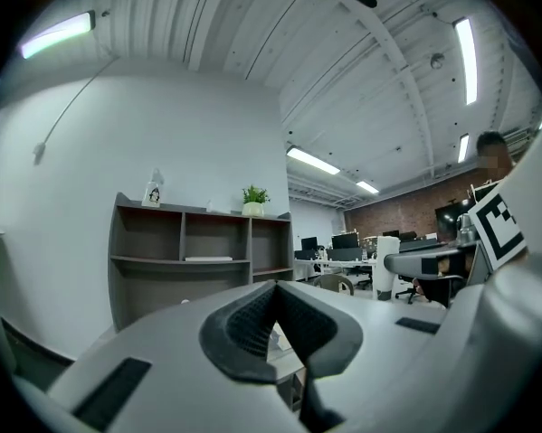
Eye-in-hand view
> Point column 337, row 244 is how far from the camera (feet)? A rough figure will do.
9
> Depth estimate for point column 387, row 190, please. I need it in feet. A rough figure will do.
13
> What depth does the camera see point column 293, row 151 at (feet)? A rough figure will do.
6
> Which is closer to where the photo was taken from, point column 311, row 174 or point column 293, row 191?
point column 311, row 174
> Okay, point column 288, row 299 versus point column 356, row 171: which one's closer to the camera?
point column 288, row 299
> What's the straight distance from point column 387, row 190 over to point column 311, row 174 (feet)? A rough figure will do.
11
